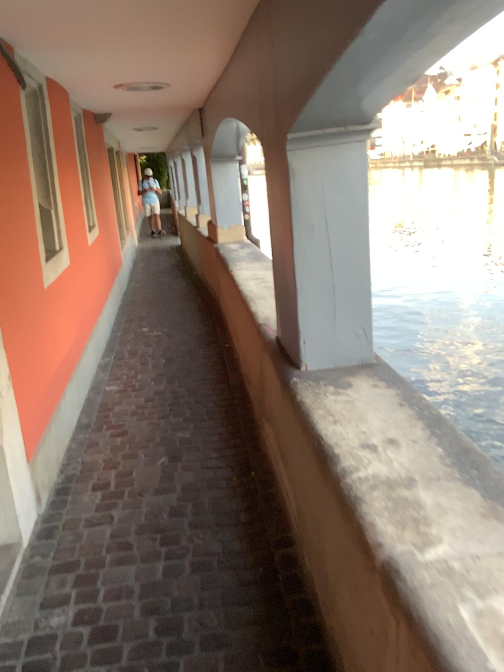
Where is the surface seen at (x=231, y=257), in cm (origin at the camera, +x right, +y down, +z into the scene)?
(-19, -67, 480)

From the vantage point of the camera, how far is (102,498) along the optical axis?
2.51 meters

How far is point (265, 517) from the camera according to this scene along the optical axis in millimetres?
2312

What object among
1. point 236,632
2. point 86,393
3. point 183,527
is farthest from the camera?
point 86,393

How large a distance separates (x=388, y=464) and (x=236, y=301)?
2.47m

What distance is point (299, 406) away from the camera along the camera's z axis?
186 cm

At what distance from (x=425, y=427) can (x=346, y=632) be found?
1.97 feet

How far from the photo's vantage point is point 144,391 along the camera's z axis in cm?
377

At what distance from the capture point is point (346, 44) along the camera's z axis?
1.18 m

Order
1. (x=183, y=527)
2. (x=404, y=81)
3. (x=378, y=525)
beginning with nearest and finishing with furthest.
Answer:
(x=378, y=525) < (x=404, y=81) < (x=183, y=527)

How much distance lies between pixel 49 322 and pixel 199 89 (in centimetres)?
204

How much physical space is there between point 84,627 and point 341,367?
1.27 m

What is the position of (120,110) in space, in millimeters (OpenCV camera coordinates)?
(-1169, -1978, 4859)

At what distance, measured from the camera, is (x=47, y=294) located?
293 centimetres

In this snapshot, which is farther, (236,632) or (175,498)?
(175,498)

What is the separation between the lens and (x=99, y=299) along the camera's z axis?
5.00 meters

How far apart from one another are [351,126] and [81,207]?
2981 mm

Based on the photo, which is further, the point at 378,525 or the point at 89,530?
the point at 89,530

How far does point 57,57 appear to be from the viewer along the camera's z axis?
270 centimetres

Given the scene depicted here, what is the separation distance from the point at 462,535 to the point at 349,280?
1.11 meters

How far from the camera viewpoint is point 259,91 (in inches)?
83.7

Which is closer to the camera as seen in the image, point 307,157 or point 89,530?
point 307,157

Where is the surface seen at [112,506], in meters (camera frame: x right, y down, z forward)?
(-0.62, 0.77, 2.45)
